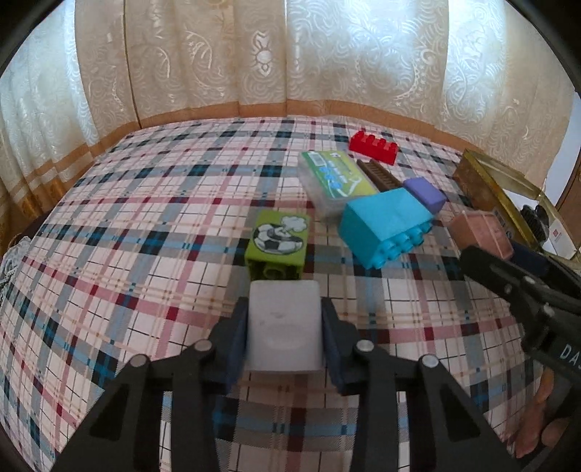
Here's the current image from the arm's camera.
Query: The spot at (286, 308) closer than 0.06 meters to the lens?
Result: No
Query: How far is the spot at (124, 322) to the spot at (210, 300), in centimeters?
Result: Around 7 centimeters
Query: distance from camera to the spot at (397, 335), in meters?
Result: Around 0.12 meters
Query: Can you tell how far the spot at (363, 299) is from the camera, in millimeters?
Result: Around 132 millimeters
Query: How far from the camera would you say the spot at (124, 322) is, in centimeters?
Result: Around 11 centimeters
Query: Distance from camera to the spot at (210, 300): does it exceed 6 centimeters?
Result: Yes
